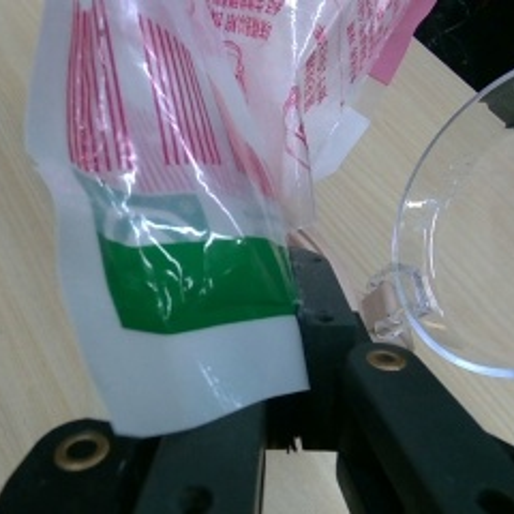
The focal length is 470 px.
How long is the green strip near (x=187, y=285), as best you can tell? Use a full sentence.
The physical length of the green strip near (x=187, y=285) comes to roughly 1.2 inches.

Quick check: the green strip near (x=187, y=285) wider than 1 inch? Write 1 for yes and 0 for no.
0

